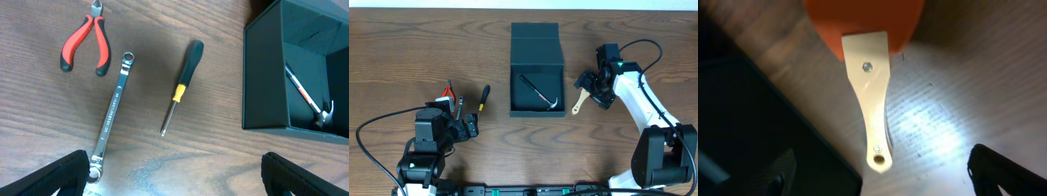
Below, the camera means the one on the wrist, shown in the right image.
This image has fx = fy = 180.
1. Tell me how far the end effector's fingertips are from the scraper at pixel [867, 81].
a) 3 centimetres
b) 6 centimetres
b
